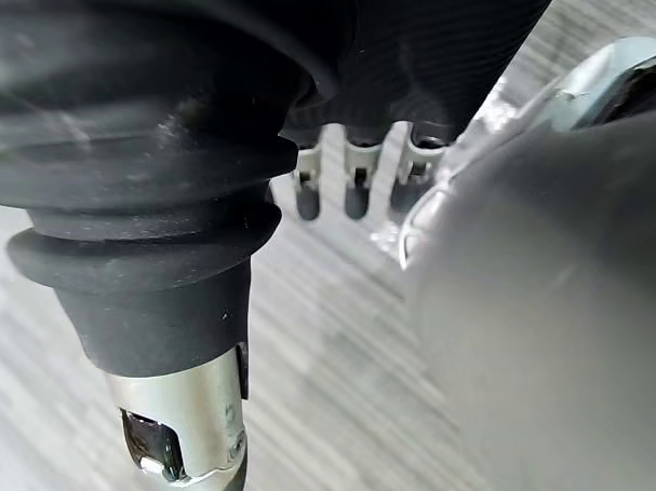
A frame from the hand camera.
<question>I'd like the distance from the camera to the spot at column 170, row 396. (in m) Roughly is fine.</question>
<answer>0.06</answer>
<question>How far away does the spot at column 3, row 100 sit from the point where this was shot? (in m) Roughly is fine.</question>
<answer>0.04</answer>
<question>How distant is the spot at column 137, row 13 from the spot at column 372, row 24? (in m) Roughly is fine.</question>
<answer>0.04</answer>
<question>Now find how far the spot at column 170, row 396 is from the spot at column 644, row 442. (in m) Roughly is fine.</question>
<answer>0.19</answer>
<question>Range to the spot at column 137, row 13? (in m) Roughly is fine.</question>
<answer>0.04</answer>
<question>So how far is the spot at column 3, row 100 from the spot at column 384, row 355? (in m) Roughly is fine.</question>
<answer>0.63</answer>
